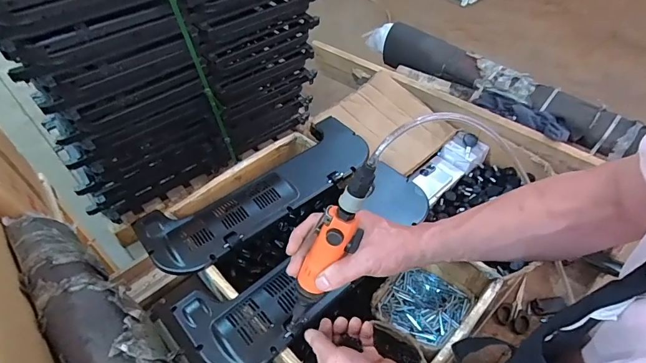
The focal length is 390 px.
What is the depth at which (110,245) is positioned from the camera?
1587mm

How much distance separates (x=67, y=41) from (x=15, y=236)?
0.693 metres

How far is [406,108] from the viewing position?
98.6 centimetres

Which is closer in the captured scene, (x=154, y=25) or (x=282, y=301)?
(x=282, y=301)

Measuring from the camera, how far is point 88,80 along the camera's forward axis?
1.214 m

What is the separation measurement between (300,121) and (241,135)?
31.2cm

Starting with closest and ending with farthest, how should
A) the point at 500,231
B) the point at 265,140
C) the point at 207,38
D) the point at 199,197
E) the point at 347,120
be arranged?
1. the point at 500,231
2. the point at 199,197
3. the point at 347,120
4. the point at 207,38
5. the point at 265,140

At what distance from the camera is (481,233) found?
44.7 centimetres

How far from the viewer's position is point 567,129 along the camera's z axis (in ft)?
2.828

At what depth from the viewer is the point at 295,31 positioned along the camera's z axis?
1.732 metres

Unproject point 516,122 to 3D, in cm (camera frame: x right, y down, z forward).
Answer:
(44.1, -13.4, 88.2)

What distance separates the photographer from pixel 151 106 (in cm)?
142.1

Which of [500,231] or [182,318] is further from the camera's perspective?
[182,318]

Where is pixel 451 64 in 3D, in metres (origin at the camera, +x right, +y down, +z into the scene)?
(0.353, -0.322, 1.067)

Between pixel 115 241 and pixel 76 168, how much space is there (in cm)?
34.9

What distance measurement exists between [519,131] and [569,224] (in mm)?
506

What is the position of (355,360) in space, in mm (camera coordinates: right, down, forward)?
(41, 225, 485)

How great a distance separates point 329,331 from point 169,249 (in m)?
0.306

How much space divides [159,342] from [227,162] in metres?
1.238

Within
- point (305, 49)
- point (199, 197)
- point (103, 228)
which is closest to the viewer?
point (199, 197)

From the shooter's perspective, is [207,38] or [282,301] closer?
[282,301]

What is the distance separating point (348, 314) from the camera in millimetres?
759

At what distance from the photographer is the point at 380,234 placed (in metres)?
0.446
